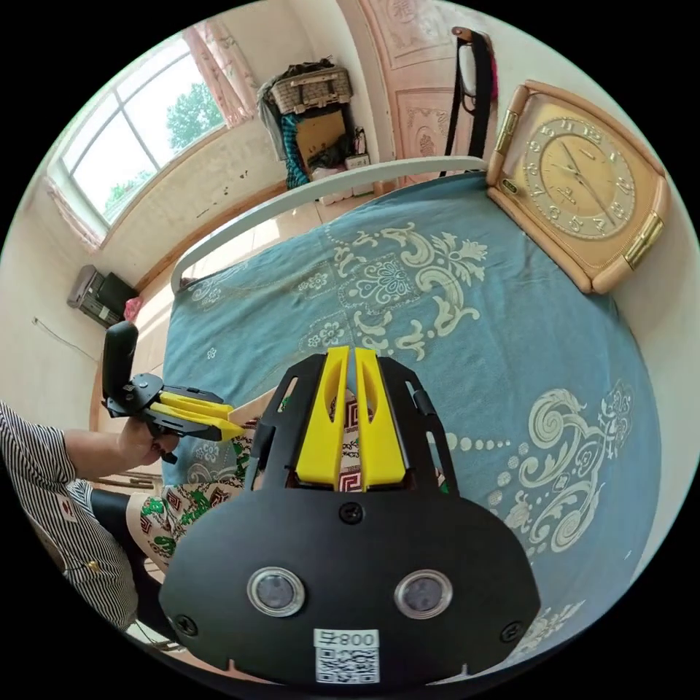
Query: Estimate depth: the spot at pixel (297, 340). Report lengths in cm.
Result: It's 35 centimetres away.
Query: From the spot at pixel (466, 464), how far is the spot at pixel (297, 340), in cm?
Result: My estimate is 32 centimetres.
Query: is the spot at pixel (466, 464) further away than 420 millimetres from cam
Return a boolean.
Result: False
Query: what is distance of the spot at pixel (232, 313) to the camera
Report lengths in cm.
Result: 41 centimetres or so.
